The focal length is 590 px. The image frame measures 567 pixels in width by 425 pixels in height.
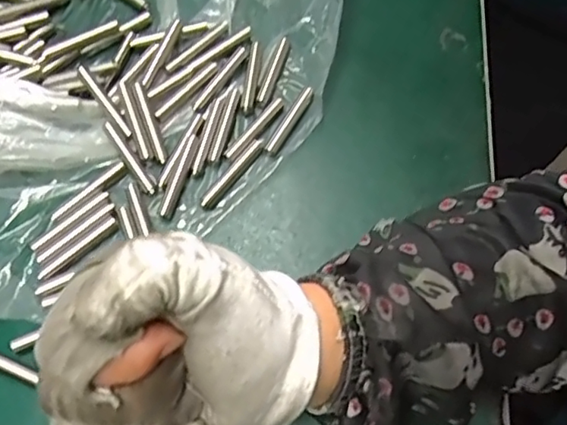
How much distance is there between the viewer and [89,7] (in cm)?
38.9

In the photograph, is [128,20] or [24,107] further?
[128,20]

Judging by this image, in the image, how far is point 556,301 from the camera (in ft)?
0.753

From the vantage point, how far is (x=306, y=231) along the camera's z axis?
12.56 inches

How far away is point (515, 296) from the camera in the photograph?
0.228 meters

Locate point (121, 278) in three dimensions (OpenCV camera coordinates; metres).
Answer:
(-0.046, 0.019, 0.166)

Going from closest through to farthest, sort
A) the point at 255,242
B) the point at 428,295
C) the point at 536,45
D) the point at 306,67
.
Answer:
the point at 428,295, the point at 255,242, the point at 306,67, the point at 536,45

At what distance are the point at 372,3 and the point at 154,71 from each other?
5.74 inches

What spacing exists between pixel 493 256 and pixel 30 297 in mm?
226

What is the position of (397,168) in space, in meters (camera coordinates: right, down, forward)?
(0.063, -0.024, 0.329)

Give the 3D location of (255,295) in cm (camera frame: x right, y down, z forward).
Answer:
(-0.9, 2.6, 18.5)

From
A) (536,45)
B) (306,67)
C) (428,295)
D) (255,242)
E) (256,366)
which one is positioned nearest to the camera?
(256,366)

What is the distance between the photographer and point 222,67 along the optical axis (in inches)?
14.23

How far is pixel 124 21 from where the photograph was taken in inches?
15.07

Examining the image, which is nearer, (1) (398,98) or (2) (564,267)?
(2) (564,267)

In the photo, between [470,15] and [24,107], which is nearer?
[24,107]

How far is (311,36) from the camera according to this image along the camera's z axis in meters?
0.358

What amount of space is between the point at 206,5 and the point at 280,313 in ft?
0.829

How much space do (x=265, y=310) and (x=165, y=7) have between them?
26.1cm

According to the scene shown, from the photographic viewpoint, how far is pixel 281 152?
0.335 metres

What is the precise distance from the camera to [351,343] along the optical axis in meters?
0.212

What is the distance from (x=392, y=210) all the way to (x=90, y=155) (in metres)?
0.170

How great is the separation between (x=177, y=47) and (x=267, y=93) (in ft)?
0.230
